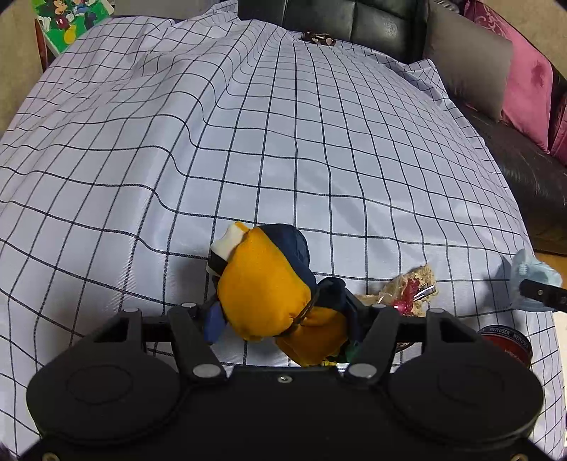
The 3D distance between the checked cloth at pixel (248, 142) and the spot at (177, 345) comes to 24.1 centimeters.
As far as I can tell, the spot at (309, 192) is 25.5 centimeters from the camera.
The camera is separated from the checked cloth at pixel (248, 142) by 27.3 centimeters.
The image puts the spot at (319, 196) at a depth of 25.4 centimeters.
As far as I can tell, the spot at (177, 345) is 7.1 centimeters from the camera.
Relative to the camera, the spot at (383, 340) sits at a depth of 7.5 centimeters.
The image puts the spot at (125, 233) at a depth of 16.6 centimeters.
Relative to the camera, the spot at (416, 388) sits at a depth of 4.9 centimeters.
